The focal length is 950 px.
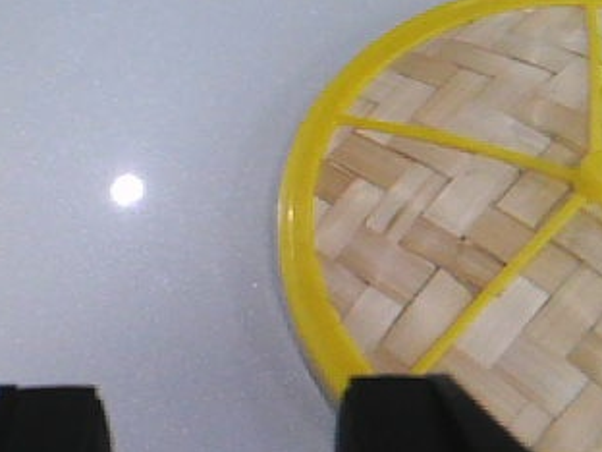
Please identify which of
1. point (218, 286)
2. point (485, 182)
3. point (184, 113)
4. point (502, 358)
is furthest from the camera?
point (184, 113)

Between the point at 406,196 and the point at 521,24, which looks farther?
the point at 521,24

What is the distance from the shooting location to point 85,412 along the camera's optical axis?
0.102 meters

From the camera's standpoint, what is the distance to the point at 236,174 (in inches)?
15.60

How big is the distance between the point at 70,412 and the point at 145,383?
0.259 m

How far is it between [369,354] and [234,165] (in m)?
0.108

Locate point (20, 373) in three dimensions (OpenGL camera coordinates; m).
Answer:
(-0.108, -0.057, -0.359)

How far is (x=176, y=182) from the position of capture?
39.5cm

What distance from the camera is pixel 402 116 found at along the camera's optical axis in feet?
1.225

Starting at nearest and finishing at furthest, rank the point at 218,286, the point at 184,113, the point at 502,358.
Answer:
1. the point at 502,358
2. the point at 218,286
3. the point at 184,113

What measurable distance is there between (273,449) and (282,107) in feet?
0.484

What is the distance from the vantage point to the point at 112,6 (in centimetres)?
44.0

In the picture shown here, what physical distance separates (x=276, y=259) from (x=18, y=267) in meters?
0.105

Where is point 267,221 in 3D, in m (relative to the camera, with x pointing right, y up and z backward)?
(-0.014, 0.002, -0.386)

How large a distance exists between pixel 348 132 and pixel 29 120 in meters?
0.144

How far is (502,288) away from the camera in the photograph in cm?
33.1

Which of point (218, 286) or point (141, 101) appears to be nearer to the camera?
point (218, 286)

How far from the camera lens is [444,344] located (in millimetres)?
329

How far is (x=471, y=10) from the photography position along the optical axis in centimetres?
40.5

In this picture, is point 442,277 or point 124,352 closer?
point 442,277

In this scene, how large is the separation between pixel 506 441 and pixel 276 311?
0.895ft

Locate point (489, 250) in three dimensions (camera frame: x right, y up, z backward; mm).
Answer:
(64, -8, -336)

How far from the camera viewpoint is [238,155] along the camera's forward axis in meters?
0.401
